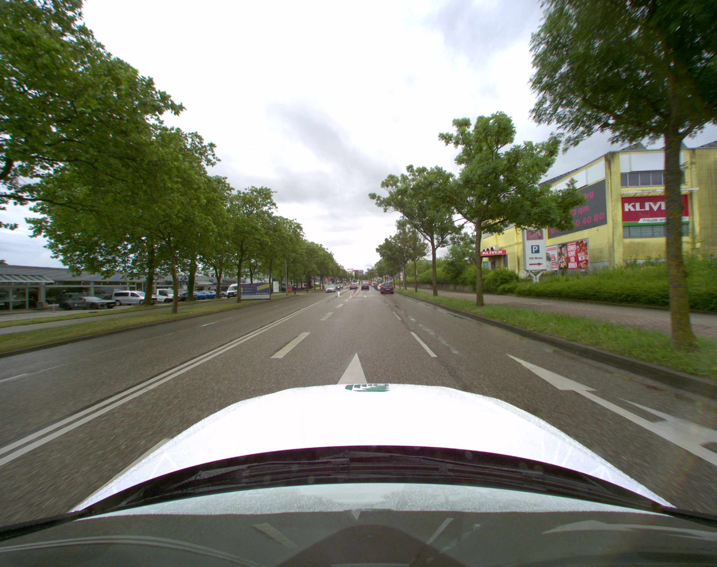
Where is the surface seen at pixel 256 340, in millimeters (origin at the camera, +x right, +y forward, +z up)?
(-3040, 7583, -1631)

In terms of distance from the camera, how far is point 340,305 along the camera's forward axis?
1888 centimetres

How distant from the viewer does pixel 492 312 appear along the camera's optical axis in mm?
10842

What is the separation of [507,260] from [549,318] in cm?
3711

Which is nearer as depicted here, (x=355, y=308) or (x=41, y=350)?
(x=41, y=350)

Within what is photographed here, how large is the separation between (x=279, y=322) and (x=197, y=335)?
293cm

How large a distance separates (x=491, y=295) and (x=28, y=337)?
25424 mm

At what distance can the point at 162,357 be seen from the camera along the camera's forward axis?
240 inches

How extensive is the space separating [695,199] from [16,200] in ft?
140

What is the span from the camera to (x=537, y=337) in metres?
7.39

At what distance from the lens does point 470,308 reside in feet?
43.3

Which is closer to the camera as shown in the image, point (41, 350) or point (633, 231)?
point (41, 350)

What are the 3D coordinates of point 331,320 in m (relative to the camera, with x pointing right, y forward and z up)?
(-1.35, 11.40, -1.60)

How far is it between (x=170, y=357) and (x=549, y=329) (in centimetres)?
954

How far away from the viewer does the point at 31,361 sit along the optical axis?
655 cm

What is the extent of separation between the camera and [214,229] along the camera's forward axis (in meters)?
15.7

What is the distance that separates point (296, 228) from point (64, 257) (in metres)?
22.2

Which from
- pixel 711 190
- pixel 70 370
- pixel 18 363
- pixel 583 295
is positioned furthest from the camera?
pixel 711 190

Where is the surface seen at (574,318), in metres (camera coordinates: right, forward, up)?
(6.25, 7.95, -1.07)

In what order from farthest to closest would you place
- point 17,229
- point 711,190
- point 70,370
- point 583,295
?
point 711,190, point 583,295, point 17,229, point 70,370

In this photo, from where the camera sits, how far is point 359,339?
24.5 ft

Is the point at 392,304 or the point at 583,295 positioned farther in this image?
the point at 392,304

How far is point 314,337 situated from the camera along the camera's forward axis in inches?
306
